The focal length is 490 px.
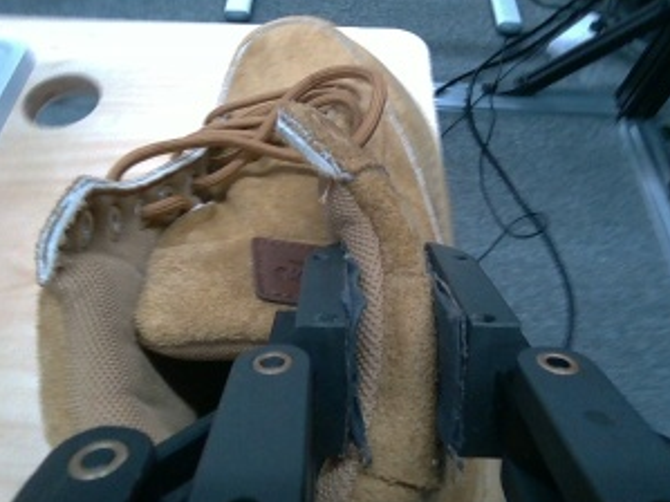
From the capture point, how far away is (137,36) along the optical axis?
359mm

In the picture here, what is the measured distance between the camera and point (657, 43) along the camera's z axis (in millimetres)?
1087

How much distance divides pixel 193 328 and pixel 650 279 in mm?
1128

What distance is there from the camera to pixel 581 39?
4.388ft

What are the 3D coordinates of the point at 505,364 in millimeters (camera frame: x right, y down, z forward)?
(27, 18, 75)

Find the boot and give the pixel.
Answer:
(240, 267)

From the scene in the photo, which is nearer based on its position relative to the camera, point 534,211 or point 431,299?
point 431,299

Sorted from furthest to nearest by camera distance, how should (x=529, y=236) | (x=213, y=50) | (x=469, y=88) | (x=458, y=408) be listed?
(x=469, y=88) > (x=529, y=236) > (x=213, y=50) > (x=458, y=408)

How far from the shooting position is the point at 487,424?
0.077m

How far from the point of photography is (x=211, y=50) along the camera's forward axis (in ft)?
1.161

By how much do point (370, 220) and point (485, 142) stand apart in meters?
1.159

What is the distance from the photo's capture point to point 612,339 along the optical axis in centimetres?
93.6

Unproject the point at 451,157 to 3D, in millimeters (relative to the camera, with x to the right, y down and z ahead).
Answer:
(274, -217, 1137)

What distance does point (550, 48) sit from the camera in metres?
1.317

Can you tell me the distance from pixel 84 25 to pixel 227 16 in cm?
107.7

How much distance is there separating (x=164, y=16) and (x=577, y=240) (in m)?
1.211

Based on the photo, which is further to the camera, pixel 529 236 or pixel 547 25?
pixel 547 25

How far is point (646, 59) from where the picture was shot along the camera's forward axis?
3.699ft
